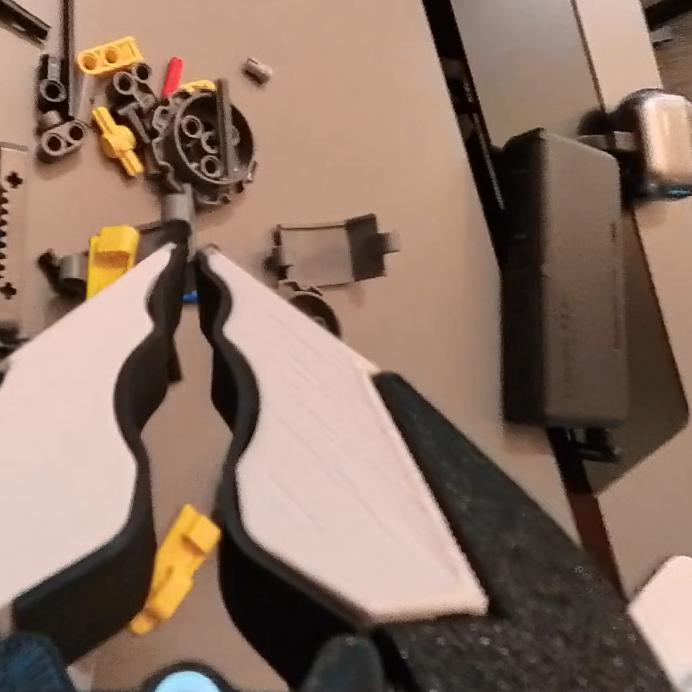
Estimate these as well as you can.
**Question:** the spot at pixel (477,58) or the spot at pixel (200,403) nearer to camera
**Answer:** the spot at pixel (200,403)

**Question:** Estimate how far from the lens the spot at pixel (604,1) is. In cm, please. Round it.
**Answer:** around 38 cm

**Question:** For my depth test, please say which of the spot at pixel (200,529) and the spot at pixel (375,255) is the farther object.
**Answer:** the spot at pixel (375,255)

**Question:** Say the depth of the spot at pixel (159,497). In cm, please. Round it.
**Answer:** around 19 cm

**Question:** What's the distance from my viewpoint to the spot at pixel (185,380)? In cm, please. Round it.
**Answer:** around 20 cm

